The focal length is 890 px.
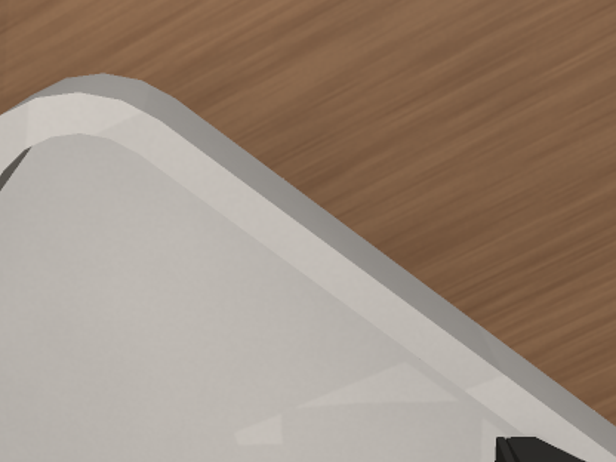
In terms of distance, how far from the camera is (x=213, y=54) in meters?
0.13

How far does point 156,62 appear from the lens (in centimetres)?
13.0

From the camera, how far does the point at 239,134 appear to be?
0.13m

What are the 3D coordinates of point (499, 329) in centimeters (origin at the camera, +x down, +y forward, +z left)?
(1.6, 14.5, -3.0)

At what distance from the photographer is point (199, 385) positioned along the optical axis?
14.3 cm

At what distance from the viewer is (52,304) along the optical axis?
0.454ft

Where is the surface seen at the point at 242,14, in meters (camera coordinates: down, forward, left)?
(-0.031, 0.128, 0.010)

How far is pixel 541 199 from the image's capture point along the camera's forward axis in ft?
0.45

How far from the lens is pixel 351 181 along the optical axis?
136mm

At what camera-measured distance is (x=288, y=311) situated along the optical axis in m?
0.14

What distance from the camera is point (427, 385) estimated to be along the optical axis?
5.67 inches

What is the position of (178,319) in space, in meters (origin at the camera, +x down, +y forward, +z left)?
(0.014, 0.140, 0.020)
